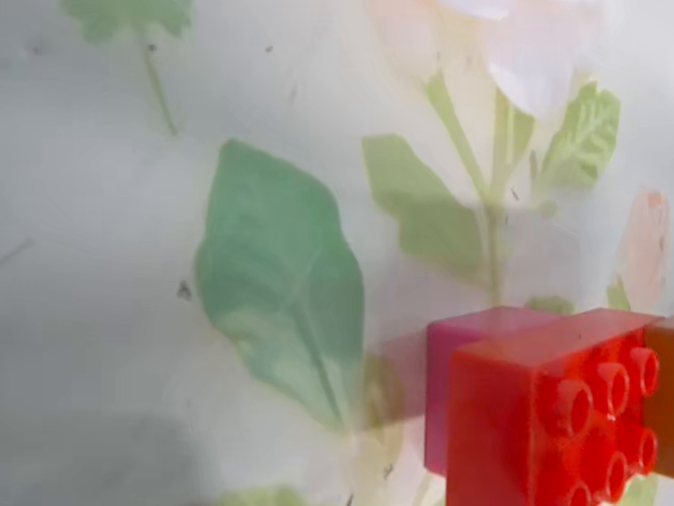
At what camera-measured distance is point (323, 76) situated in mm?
120

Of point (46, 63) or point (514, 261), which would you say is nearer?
point (46, 63)

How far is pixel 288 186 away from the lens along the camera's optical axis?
11.7 centimetres

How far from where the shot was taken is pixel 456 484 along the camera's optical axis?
0.11m

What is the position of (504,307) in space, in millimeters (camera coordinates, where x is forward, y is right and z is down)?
(158, 44, 13)

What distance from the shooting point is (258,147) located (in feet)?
0.37

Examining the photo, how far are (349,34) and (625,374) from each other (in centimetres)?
8.2

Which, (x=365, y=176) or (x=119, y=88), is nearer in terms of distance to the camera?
(x=119, y=88)

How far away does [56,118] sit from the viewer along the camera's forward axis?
3.70 inches

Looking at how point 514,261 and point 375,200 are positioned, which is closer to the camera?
point 375,200

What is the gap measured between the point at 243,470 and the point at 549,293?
0.325 ft

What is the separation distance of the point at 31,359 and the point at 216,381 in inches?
1.04

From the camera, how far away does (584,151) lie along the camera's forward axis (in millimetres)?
185

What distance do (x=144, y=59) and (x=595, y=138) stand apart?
0.14 metres

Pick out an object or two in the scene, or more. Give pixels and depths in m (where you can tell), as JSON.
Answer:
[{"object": "long red brick", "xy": [543, 433], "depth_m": 0.105}, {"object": "magenta-pink brick", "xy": [438, 388]}]

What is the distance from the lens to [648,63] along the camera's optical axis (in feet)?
0.70

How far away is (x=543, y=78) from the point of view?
0.17 meters

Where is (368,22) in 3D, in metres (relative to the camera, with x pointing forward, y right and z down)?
(0.125, 0.007, -0.043)
